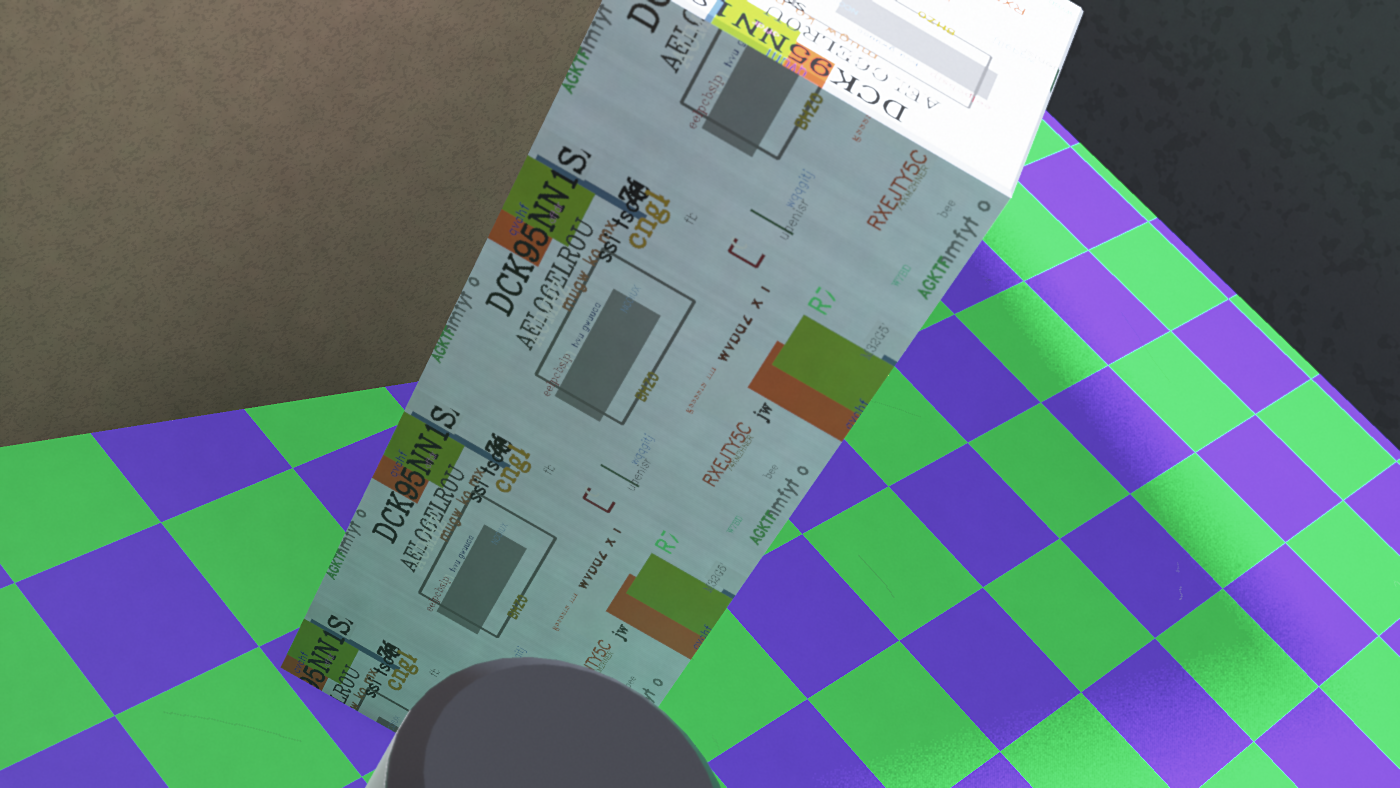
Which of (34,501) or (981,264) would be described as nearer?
(34,501)

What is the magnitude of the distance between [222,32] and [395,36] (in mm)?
39

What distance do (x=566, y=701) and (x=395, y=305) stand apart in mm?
209

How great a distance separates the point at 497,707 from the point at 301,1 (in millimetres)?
164

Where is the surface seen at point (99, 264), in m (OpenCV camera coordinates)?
(-0.122, -0.026, 0.452)

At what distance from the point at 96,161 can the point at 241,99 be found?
0.099ft

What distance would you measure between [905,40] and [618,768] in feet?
0.424

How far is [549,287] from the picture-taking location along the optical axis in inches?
15.32

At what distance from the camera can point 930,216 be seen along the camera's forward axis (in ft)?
1.168

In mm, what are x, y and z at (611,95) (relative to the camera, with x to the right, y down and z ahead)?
(-14, -48, 361)

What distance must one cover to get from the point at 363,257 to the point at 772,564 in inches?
5.21

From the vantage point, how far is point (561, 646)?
1.451 feet

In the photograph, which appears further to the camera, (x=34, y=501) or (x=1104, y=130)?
(x=1104, y=130)

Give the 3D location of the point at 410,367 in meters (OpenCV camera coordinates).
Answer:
(-0.070, -0.006, 0.540)

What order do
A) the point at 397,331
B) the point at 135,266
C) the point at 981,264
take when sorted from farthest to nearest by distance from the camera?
the point at 981,264 → the point at 397,331 → the point at 135,266

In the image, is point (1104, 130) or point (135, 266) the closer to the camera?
point (135, 266)

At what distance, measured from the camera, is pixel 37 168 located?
0.421 meters

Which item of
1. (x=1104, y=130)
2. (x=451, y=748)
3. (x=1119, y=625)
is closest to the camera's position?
(x=451, y=748)

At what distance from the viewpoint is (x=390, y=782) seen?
0.308 metres

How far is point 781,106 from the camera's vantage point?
35.3 centimetres

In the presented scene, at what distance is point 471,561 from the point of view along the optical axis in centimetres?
43.6

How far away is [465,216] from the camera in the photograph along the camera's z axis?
1.649ft

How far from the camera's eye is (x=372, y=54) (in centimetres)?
44.3
